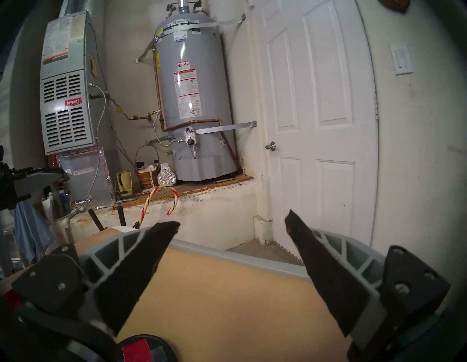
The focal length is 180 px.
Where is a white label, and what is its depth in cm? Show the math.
Location: (187, 89)
Opposite edges: (184, 70), (191, 117)
Apparent span = √((191 - 184)² + (117 - 70)²) = 48 px
Physical span ≈ 38.6 cm
Distance from the camera = focal length × physical span / apparent span = 180 × 38.6 / 48 = 144.8 cm
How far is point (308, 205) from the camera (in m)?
1.097
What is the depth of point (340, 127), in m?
0.800
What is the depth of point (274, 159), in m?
1.327
